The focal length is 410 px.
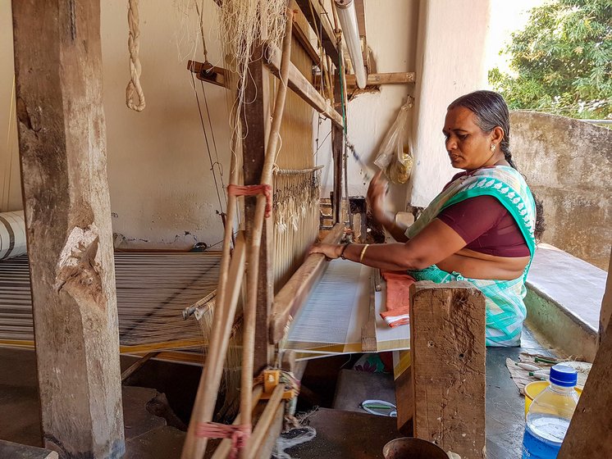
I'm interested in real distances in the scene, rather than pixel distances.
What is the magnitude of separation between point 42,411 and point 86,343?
205 millimetres

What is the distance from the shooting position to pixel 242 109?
1053 millimetres

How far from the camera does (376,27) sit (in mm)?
3576

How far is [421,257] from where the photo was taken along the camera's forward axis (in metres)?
1.48

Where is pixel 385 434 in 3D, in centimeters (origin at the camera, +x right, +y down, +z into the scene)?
(23, 60, 121)

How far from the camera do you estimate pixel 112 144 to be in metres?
3.99

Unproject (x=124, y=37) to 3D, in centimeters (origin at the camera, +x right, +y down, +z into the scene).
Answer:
(-166, -175, 378)

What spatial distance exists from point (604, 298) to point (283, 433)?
2.92 feet

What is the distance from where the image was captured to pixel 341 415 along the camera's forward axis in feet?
4.29

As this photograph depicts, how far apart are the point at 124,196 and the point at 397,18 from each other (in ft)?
9.87

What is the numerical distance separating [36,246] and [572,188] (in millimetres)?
5576

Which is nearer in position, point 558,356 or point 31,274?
point 31,274

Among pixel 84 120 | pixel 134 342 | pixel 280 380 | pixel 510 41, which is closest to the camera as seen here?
pixel 84 120

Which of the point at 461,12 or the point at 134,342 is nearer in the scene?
the point at 134,342

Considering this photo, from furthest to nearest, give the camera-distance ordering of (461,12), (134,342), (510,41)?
(510,41) > (461,12) > (134,342)

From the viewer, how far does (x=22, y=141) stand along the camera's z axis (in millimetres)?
842

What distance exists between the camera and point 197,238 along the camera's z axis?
403 cm

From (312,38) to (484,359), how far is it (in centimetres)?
249

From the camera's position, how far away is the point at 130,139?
13.0 feet

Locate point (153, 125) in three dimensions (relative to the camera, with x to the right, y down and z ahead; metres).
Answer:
(-1.44, -0.98, 3.89)

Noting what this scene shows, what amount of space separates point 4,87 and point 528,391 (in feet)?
16.5

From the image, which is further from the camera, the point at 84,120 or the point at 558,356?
the point at 558,356

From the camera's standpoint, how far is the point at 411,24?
356 centimetres
